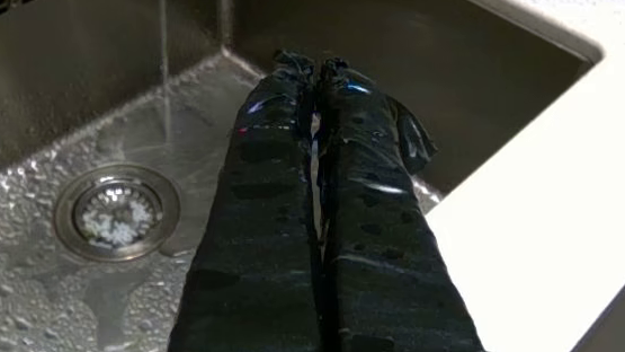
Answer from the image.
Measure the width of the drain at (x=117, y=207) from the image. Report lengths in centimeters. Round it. roughly 11 cm
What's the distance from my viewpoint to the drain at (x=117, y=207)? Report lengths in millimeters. roughly 686 mm
